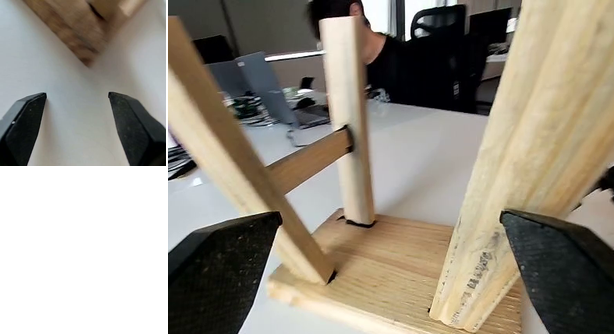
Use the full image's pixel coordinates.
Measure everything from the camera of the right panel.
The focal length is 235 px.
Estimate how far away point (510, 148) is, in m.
0.088
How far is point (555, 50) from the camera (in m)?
0.069
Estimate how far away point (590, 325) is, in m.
0.056
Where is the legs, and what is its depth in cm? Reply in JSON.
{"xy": [346, 116], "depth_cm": 21.3}
